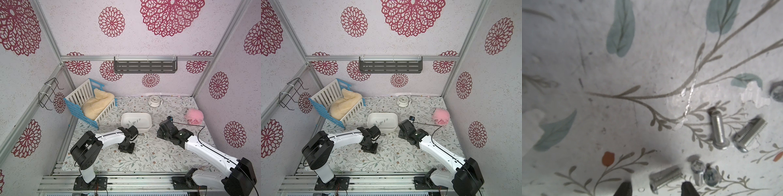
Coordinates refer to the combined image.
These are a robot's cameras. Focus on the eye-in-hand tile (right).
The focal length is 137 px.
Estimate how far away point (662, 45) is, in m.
0.063
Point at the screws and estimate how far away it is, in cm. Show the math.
Location: (666, 178)
Edges: (650, 186), (678, 167)
Size in the image = sqrt((678 - 650)^2 + (186 - 167)^2) = 34 px
True size: about 2.4 cm
Depth = focal length * true size / size in the image = 137 * 2.4 / 34 = 9.7 cm
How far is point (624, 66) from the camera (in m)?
0.064
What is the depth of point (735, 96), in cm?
8.0
